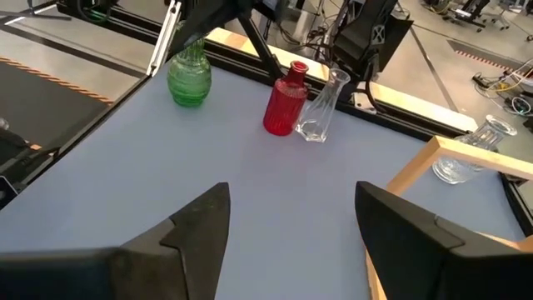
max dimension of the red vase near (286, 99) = 128mm
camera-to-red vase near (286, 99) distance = 437mm
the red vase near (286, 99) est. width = 56mm
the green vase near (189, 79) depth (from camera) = 435mm
